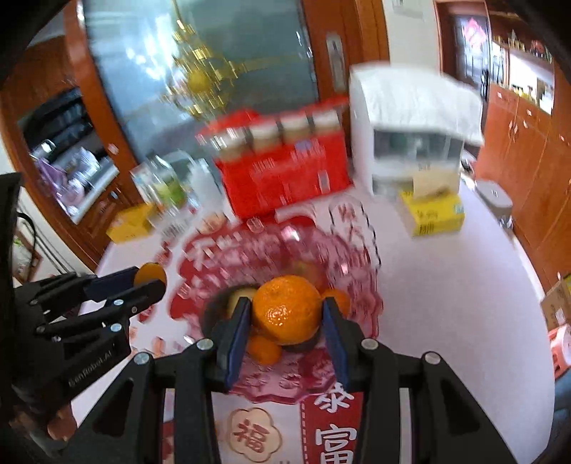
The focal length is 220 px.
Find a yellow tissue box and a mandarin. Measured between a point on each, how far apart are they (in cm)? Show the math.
Yellow tissue box: at (441, 213), depth ≈ 34.5 cm
Mandarin: at (286, 305), depth ≈ 10.4 cm
Difference in the image plane ≈ 31.6 cm
Depth difference = 34.5 - 10.4 = 24.1 cm
Distance = sqrt(difference in the image plane^2 + depth difference^2) = sqrt(31.6^2 + 24.1^2) = 39.7 cm
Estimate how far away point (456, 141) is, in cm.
32.8
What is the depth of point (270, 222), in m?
0.48
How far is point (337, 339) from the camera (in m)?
0.08
